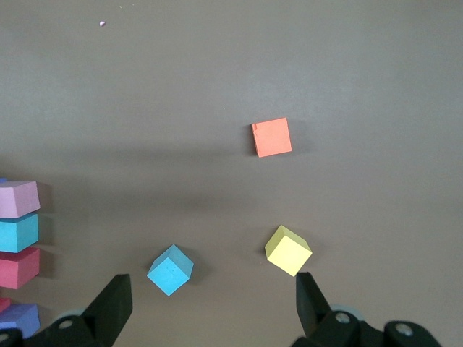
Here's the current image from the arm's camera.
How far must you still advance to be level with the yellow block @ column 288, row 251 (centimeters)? 34.7 centimeters.
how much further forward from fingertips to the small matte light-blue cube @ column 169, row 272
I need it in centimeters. Still 35.7 centimeters.
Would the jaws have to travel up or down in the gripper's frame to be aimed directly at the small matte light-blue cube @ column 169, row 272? You'd move down.
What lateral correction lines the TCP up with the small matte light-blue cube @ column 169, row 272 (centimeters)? Should be 10.8 centimeters left.
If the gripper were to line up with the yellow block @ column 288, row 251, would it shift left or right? Right, as far as I can tell.
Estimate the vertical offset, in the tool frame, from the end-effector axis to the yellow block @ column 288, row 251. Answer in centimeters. It's 12.5 centimeters down in the gripper's frame.
